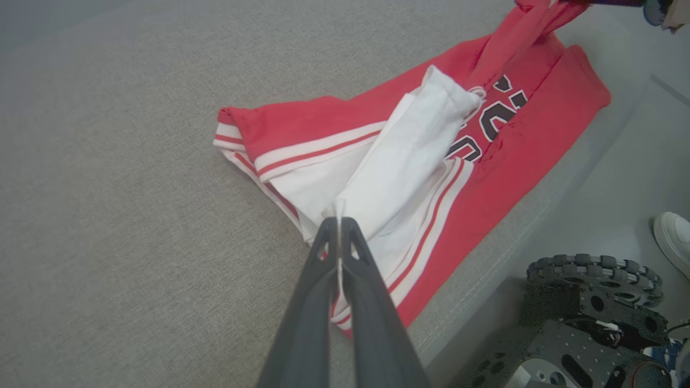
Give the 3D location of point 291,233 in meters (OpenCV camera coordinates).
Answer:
(-0.037, 0.034, 0.194)

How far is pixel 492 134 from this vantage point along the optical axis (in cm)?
25.8

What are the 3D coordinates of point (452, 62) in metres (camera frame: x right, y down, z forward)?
(0.114, -0.130, 0.277)

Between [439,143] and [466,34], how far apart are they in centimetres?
24.1

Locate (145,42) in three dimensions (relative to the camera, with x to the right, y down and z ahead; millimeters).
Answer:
(-198, -146, 262)

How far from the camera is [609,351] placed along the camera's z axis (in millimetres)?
383

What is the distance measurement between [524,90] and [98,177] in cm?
40.4

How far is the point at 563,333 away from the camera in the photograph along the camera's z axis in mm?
389

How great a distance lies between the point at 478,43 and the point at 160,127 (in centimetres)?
32.8

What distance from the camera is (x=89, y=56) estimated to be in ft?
0.820

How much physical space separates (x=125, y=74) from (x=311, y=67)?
17.4 cm

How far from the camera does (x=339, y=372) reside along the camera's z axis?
0.171 meters

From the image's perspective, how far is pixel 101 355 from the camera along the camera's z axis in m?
0.153

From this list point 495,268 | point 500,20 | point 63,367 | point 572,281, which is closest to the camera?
point 63,367

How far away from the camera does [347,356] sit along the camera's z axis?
0.576 feet

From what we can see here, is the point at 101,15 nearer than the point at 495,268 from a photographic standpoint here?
No

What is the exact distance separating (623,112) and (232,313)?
482mm

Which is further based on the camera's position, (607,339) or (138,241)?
(607,339)

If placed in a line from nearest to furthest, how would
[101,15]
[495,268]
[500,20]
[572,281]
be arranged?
1. [495,268]
2. [101,15]
3. [500,20]
4. [572,281]

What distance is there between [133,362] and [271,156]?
0.150 metres

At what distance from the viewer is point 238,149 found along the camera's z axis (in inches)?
7.73

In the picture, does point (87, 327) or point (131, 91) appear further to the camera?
point (131, 91)

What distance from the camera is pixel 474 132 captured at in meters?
0.253
